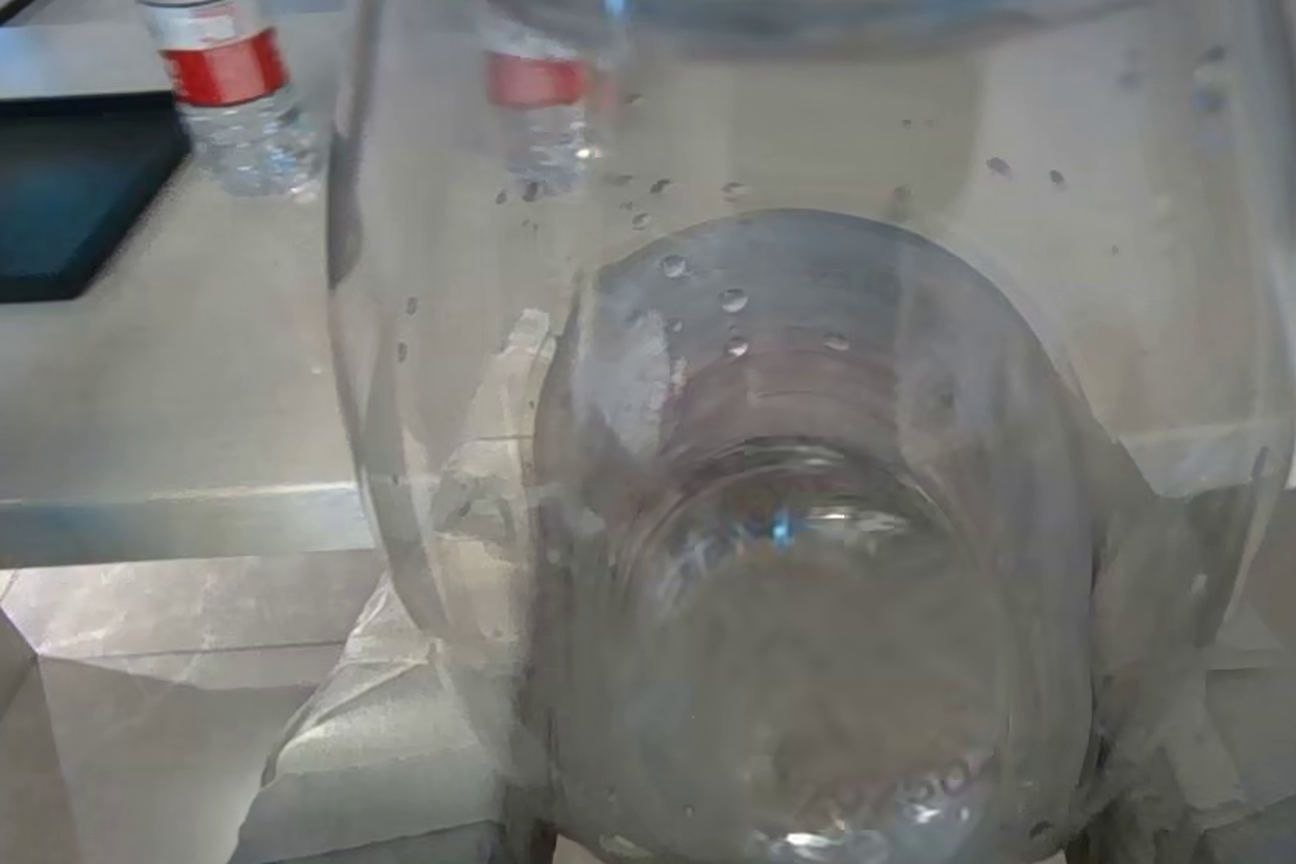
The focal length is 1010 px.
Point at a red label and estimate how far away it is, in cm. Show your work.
Position in the image: (228, 75)
Edge pixels: (173, 83), (281, 60)
Apparent size = √((281 - 173)² + (83 - 60)²) = 110 px
Actual size ≈ 5.9 cm
Depth = focal length · actual size / apparent size = 1010 · 5.9 / 110 = 54.2 cm
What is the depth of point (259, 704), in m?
1.330
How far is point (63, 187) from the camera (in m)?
0.609
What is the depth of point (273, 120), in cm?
58.0
